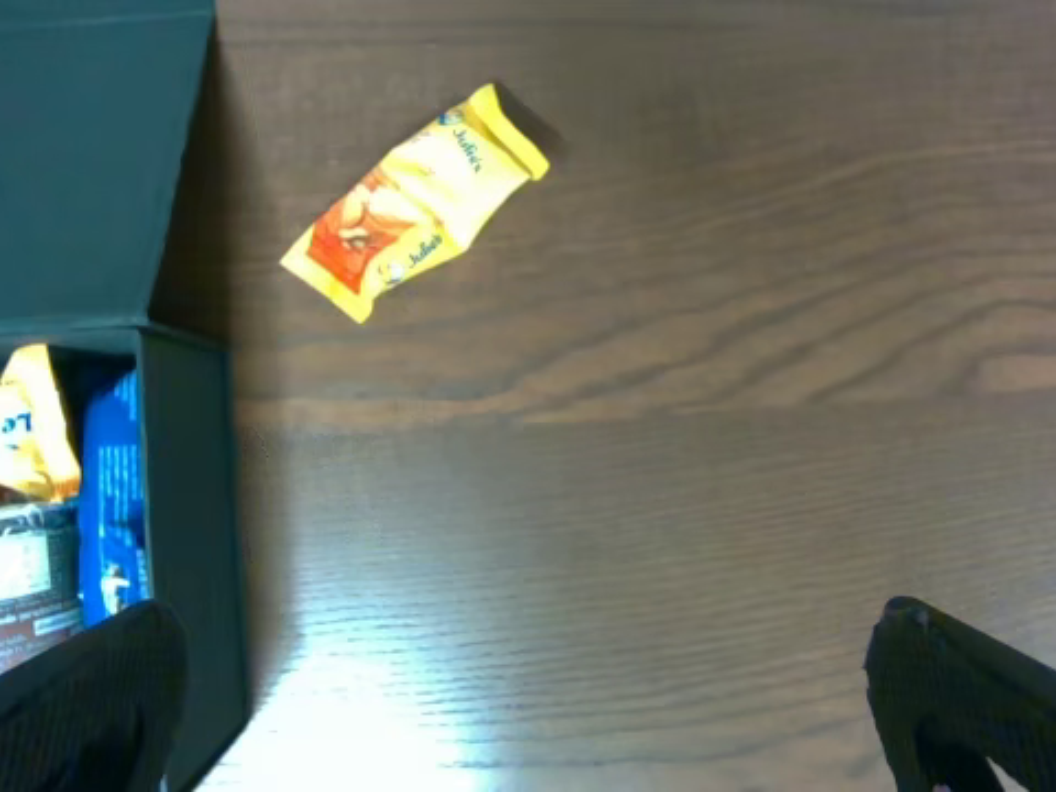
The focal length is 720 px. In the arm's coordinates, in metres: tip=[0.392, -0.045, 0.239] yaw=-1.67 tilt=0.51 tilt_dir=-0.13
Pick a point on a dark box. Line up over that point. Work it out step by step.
Dark box: pixel (7, 106)
Going straight down, the gripper lands at: (509, 509)
Gap right in the picture ≈ -0.232 m
Gap up in the picture ≈ 0.182 m
Picture right, in the arm's axes = (cos(yaw), sin(yaw)) = (cos(-1.67), sin(-1.67)) = (-0.099, -0.995)
Picture up, in the arm's axes = (-sin(yaw), cos(yaw)) = (0.995, -0.099)
Move = gap right × picture right + gap up × picture up = -0.232 × (-0.099, -0.995) + 0.182 × (0.995, -0.099) = (0.204, 0.213) m
New position = tip + move = (0.392, -0.045) + (0.204, 0.213) = (0.596, 0.168) m
Length of the move = √(0.204² + 0.213²) = 0.295 m
Lined up already (within 0.02 m)? 0.295 ≥ 0.02, so no
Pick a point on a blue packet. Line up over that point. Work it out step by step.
Blue packet: pixel (115, 586)
Going straight down, the gripper lands at: (509, 509)
Gap right in the picture ≈ -0.163 m
Gap up in the picture ≈ -0.030 m
Picture right, in the arm's axes = (cos(yaw), sin(yaw)) = (cos(-1.67), sin(-1.67)) = (-0.099, -0.995)
Picture up, in the arm's axes = (-sin(yaw), cos(yaw)) = (0.995, -0.099)
Move = gap right × picture right + gap up × picture up = -0.163 × (-0.099, -0.995) + (-0.030) × (0.995, -0.099) = (-0.014, 0.165) m
New position = tip + move = (0.392, -0.045) + (-0.014, 0.165) = (0.378, 0.120) m
Length of the move = √((-0.014)² + 0.165²) = 0.166 m
Lined up already (within 0.02 m)? 0.166 ≥ 0.02, so no
